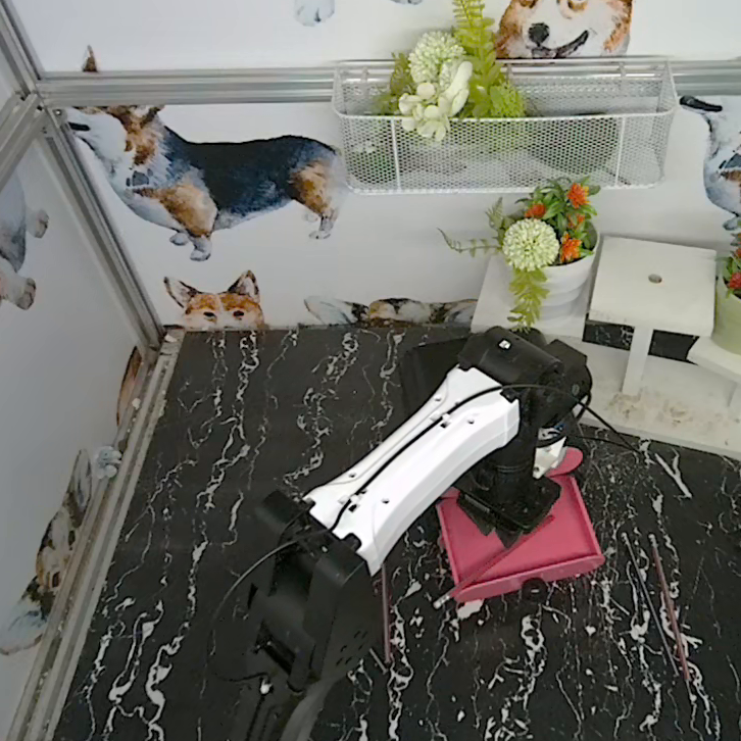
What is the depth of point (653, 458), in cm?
107.9
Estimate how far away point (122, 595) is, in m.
0.95
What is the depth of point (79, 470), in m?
1.05
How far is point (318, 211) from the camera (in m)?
1.11
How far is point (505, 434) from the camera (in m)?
0.62
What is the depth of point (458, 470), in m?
0.59
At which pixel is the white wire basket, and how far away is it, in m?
(595, 111), 0.955 m
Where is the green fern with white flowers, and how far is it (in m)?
(445, 77), 0.802 m
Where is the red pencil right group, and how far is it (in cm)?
(673, 623), 91.7 cm
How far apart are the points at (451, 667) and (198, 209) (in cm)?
72.7
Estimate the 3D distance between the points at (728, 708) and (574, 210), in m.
0.60
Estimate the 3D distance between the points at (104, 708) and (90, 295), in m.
0.61
